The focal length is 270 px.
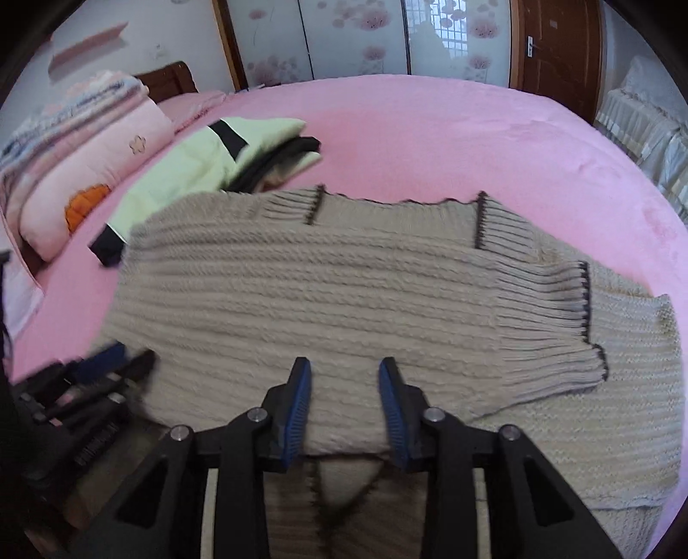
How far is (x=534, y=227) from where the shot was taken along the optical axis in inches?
6.85

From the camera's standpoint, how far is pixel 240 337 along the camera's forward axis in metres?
0.151

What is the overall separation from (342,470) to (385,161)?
0.318 metres

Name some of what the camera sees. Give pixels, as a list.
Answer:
- brown door (550, 47)

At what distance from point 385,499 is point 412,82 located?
1.097 m

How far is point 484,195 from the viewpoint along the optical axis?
19.5cm

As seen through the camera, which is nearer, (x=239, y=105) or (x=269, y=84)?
(x=239, y=105)

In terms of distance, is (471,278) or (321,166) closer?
(471,278)

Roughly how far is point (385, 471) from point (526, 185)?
31.9 centimetres

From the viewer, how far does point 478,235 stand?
7.22 inches

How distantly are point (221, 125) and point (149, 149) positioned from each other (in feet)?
1.679

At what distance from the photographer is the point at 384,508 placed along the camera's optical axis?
0.309 feet

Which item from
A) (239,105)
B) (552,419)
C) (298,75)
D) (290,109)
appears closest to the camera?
(552,419)

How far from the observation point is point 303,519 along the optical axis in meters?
0.091

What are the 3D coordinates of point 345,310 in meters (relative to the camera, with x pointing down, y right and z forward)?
(0.008, 0.000, 0.155)

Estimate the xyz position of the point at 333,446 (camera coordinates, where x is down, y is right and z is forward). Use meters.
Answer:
(0.068, -0.005, 0.105)

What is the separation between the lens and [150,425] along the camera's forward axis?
0.124m

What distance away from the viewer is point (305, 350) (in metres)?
0.142
